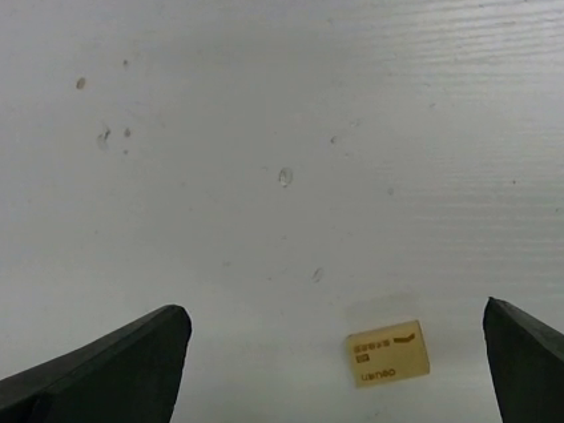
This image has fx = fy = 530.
[request] Estimate the physical length of the tiny tan eraser cube from the picture. It may not be in the frame, in which case answer None.
[reply] 3.3 centimetres
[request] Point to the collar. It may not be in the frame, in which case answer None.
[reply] None
